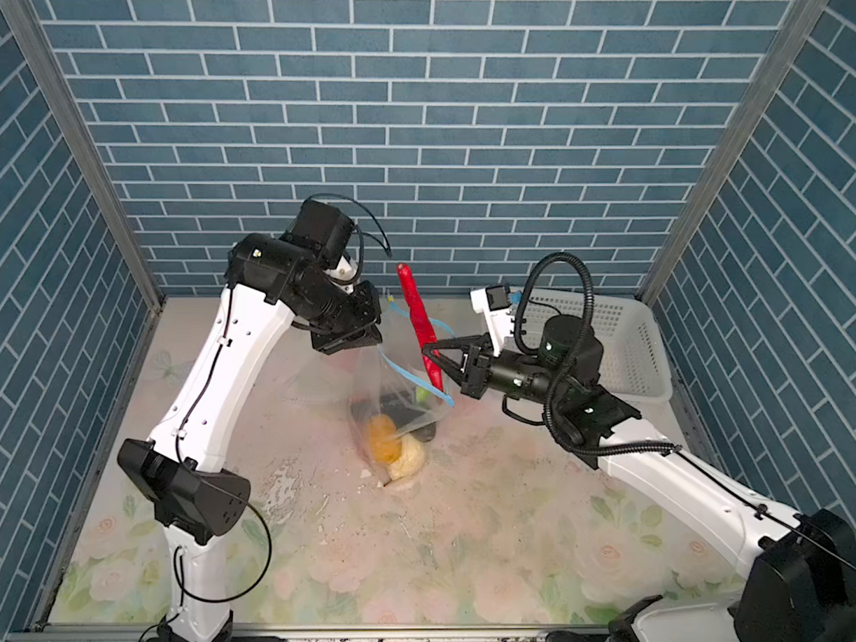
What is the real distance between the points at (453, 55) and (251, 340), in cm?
63.5
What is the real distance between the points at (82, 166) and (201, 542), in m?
0.79
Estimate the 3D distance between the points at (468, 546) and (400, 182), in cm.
69.2
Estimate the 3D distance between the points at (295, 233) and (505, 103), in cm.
54.2
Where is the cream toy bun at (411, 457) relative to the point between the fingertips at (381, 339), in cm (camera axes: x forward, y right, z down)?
14.7, 5.2, 20.5
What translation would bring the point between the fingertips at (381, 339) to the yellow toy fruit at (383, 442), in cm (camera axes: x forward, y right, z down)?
10.7, 0.3, 17.0
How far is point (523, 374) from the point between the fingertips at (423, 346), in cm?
14.5
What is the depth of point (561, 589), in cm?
83.0
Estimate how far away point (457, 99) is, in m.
0.90
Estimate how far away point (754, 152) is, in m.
0.92
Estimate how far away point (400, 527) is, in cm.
88.6
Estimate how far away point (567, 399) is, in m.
0.61
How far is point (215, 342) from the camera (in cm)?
49.9
